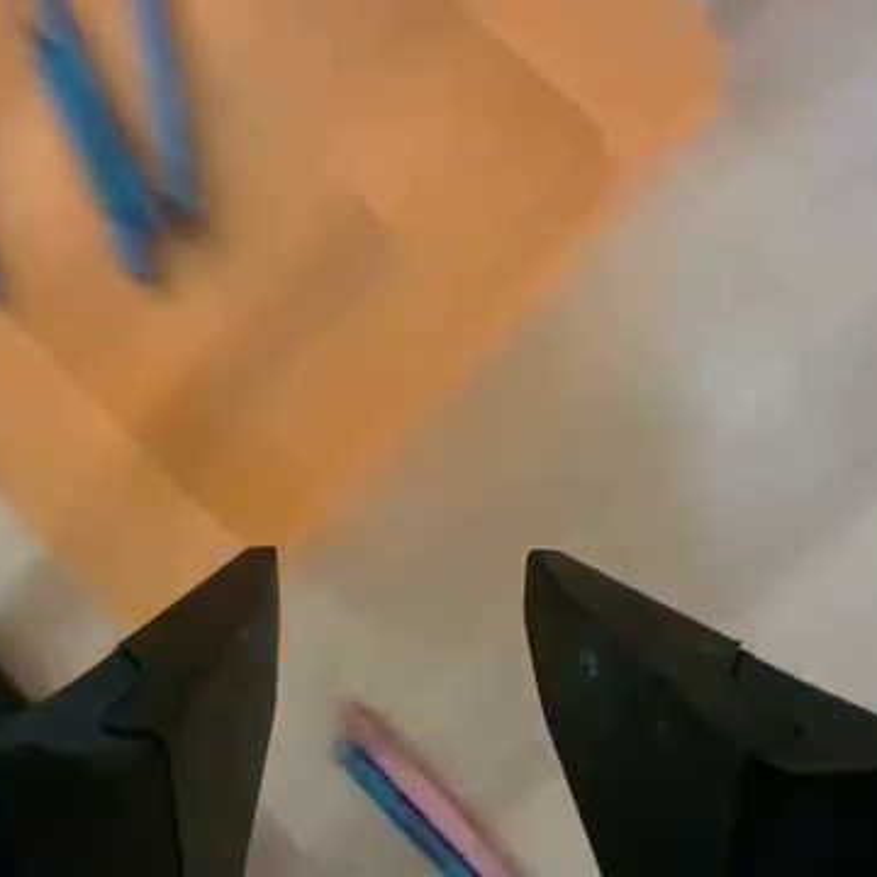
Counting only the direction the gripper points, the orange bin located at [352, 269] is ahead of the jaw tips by 15 centimetres.
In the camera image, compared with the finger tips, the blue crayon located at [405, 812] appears lower.
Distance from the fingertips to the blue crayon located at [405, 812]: 17 centimetres.
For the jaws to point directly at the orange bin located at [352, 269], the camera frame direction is up.
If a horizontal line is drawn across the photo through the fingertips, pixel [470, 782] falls below it.
